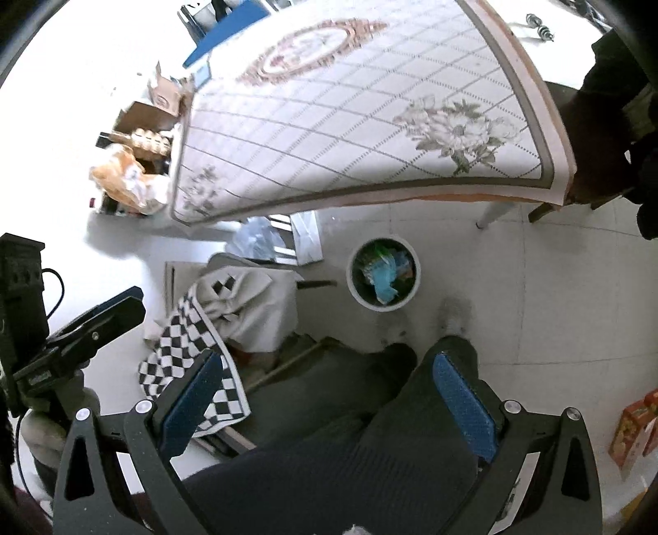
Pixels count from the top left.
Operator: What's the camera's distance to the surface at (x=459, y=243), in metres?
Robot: about 0.852 metres
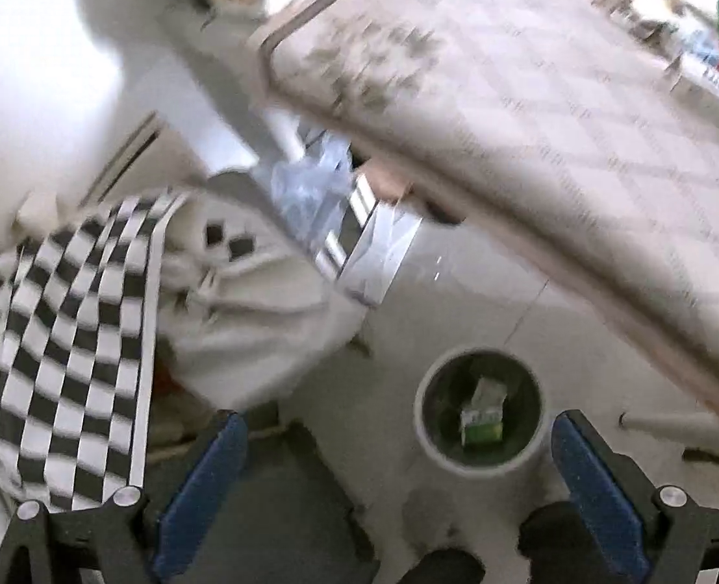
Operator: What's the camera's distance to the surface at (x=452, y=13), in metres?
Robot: about 0.315 metres
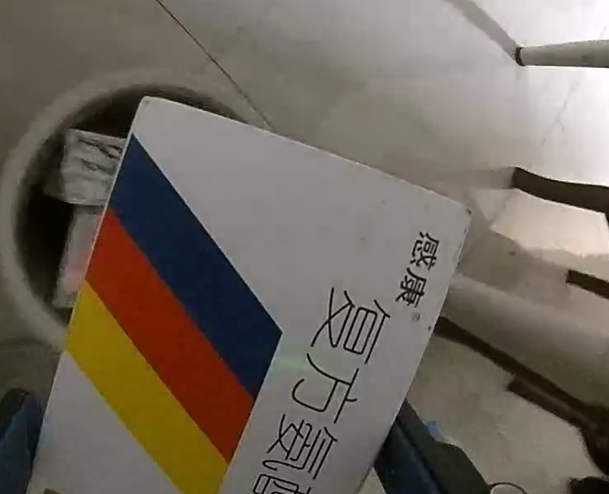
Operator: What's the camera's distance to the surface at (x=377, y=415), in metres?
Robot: about 0.097 metres
